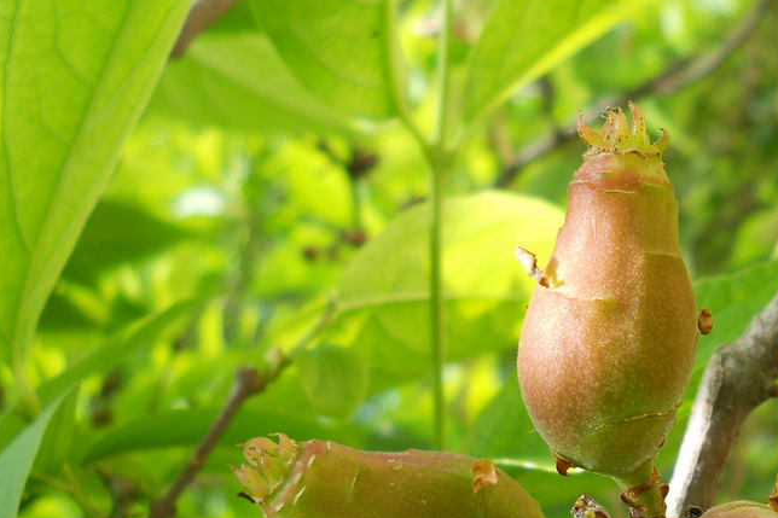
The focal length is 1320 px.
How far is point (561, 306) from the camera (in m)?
0.124
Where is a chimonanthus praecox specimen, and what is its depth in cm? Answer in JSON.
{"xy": [611, 310], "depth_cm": 12.2}
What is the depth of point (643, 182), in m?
0.123
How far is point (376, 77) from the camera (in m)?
0.201
